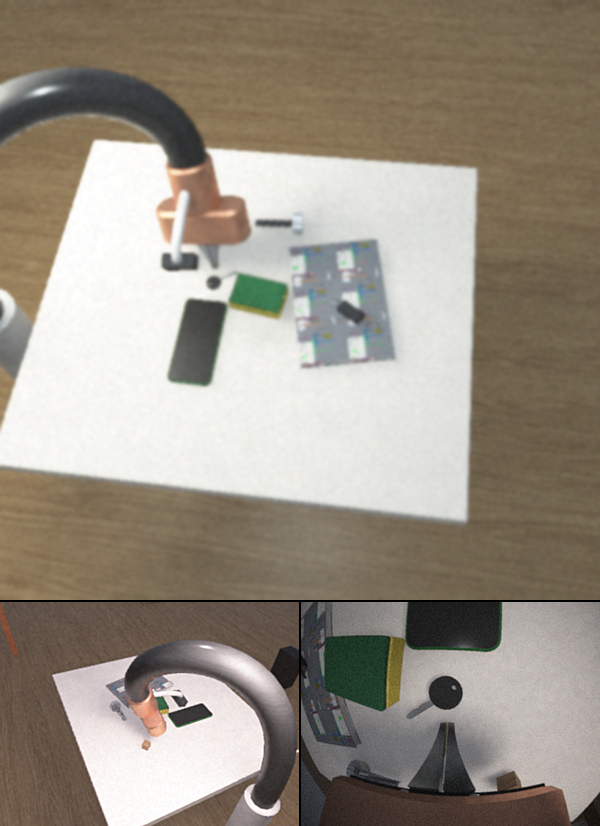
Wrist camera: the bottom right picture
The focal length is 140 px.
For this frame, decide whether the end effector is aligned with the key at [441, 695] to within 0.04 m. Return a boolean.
True
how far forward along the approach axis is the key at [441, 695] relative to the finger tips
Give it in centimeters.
About 0.9 cm.
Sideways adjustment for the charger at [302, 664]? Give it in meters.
Left: 0.212 m.
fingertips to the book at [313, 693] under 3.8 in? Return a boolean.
False
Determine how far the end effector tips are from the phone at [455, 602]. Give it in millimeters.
About 98 mm.
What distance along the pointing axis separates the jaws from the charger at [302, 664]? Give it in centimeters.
About 3.4 cm.
